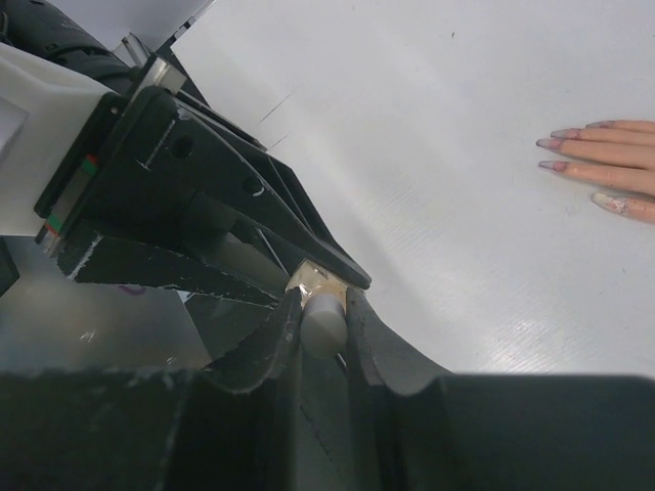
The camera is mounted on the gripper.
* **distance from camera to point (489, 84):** 41 cm
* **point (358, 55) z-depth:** 46 cm
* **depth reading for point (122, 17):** 56 cm
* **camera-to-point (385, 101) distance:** 44 cm
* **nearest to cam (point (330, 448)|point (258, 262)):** point (258, 262)
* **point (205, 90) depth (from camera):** 54 cm
